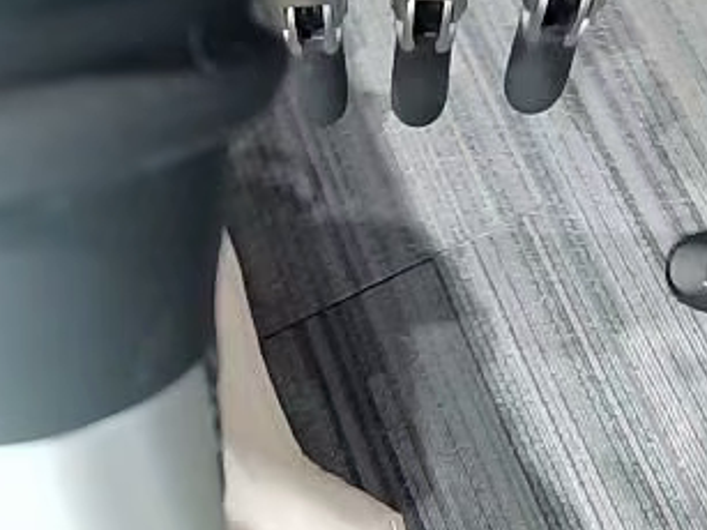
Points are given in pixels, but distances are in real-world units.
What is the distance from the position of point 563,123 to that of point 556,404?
24.0 cm

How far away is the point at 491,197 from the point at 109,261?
572 mm

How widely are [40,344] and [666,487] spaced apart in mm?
599

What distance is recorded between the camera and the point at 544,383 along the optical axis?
0.583 meters

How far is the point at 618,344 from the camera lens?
57.7 cm

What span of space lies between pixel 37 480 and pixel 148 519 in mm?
12

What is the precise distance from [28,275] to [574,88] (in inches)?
24.18

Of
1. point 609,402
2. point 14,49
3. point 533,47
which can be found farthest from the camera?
point 609,402

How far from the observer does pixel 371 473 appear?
1.945ft

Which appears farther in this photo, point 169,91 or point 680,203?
point 680,203

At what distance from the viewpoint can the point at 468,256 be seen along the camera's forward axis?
23.74 inches

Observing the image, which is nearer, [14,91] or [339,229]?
[14,91]

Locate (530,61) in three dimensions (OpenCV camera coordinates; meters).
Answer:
(0.041, -0.048, 0.162)

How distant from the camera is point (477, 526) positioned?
0.579 m

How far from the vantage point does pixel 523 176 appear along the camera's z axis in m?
0.604

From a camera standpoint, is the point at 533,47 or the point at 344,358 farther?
the point at 344,358

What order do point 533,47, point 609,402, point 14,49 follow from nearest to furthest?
point 14,49
point 533,47
point 609,402

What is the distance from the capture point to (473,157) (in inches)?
24.14

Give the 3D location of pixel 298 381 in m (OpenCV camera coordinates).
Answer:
(-0.049, 0.102, 0.611)

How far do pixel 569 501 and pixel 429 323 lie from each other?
0.182 m

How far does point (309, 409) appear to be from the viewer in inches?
23.88

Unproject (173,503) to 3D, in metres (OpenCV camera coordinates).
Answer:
(-0.018, 0.024, 0.070)

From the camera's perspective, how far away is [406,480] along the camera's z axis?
23.22 inches
